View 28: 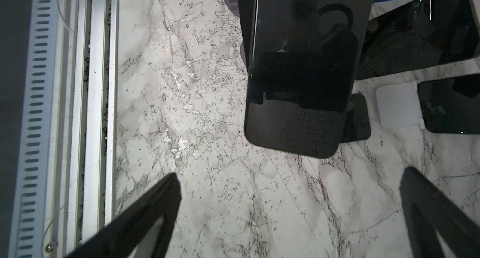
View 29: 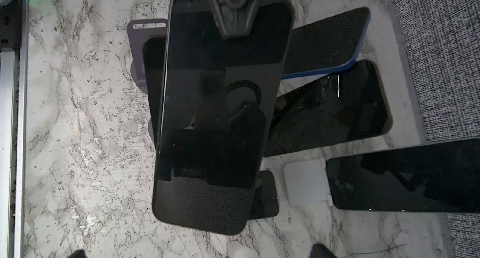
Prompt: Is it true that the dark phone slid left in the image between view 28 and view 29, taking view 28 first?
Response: Yes

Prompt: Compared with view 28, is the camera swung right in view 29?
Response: Yes

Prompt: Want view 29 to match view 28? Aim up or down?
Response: Down

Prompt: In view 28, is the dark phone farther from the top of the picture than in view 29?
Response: No

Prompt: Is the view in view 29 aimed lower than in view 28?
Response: No

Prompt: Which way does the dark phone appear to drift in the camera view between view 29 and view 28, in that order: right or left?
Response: Right

